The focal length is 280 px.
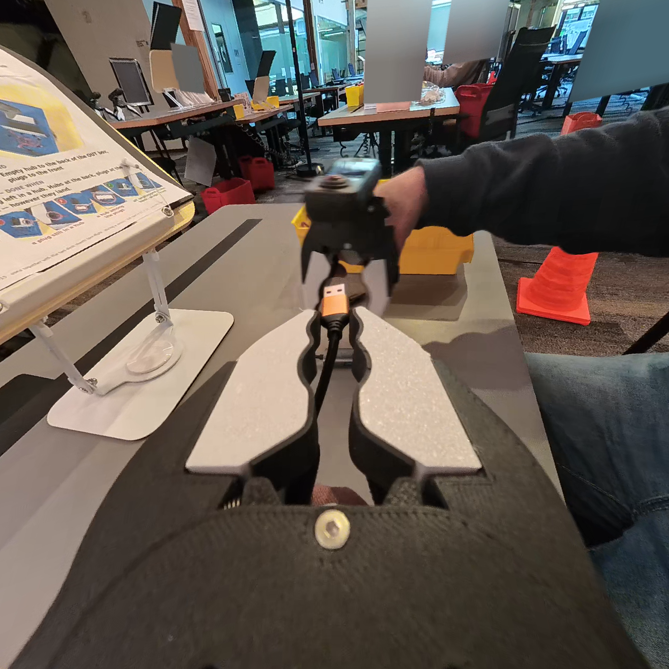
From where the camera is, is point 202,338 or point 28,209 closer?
point 28,209

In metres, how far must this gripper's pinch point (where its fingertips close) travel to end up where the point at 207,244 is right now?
0.668

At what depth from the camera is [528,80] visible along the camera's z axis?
1946 millimetres

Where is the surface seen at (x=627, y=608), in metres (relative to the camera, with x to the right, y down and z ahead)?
(0.244, 0.227, 0.233)

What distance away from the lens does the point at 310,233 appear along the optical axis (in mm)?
303

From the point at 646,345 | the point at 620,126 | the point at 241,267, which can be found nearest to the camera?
the point at 620,126

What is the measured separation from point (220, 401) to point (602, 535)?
0.490 meters

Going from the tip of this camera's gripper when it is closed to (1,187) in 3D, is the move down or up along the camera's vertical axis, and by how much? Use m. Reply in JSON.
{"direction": "up", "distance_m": 0.124}

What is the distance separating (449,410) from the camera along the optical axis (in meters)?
0.076

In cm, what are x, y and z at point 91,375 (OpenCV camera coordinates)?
(-34.3, 5.7, 39.6)

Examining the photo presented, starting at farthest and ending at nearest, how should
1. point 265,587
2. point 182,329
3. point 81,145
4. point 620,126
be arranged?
point 182,329 → point 81,145 → point 620,126 → point 265,587

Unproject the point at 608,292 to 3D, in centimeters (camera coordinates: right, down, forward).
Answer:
(143.6, -22.1, 146.9)

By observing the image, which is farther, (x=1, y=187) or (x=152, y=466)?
(x=1, y=187)

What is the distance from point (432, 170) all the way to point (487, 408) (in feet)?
1.042

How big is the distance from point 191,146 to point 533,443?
3.982 m

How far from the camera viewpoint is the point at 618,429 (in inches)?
12.87

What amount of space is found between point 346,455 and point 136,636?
0.847ft

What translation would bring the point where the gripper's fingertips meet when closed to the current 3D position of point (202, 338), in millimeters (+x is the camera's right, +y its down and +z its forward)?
(-201, 17, 287)

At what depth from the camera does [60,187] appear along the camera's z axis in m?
0.289

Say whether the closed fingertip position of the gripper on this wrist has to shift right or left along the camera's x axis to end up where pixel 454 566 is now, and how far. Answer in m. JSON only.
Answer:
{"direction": "right", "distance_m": 0.019}

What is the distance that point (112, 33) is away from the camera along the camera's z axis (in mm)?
4887

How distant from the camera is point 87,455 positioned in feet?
1.017

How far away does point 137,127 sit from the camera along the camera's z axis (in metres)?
1.908

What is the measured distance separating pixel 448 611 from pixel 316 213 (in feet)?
0.727

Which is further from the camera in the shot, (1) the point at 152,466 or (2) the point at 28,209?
(2) the point at 28,209

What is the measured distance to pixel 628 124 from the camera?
0.923 feet

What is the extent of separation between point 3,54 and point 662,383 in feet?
2.801
